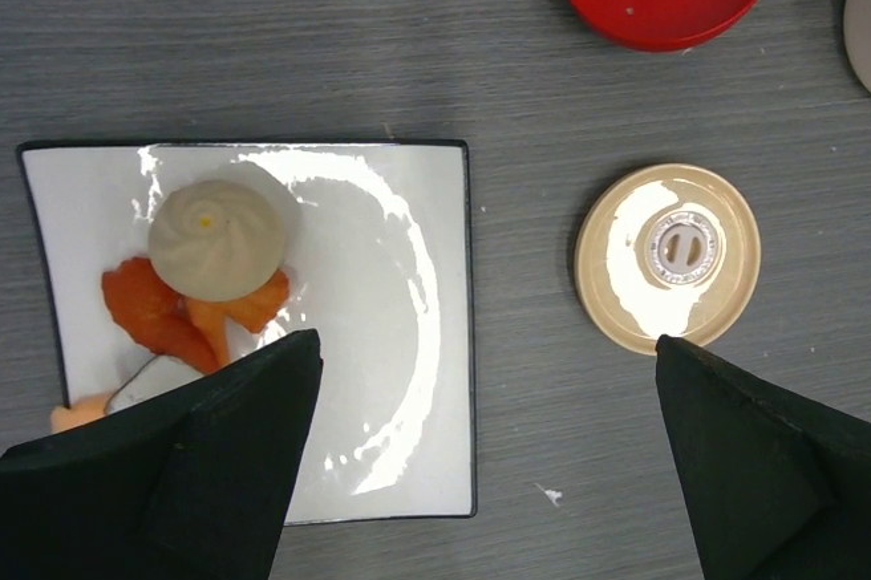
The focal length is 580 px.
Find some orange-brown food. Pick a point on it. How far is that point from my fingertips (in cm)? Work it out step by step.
Where the fingertips would meet: at (486, 343), depth ≈ 14.9 cm
Orange-brown food: at (142, 300), depth ≈ 28.5 cm
Ahead = object depth − fingertip depth = 28.5 − 14.9 = 13.6 cm
Right of the fingertips ≈ -17.4 cm
Down from the fingertips ≈ -0.5 cm
Straight-line distance = √(ahead² + right² + down²) = √(13.6² + (-17.4)² + (-0.5)²) = 22.1 cm
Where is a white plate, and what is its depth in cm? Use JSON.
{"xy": [369, 198], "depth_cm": 30.3}
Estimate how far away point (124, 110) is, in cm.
29.3
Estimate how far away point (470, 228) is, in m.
0.314
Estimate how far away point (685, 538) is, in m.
0.391
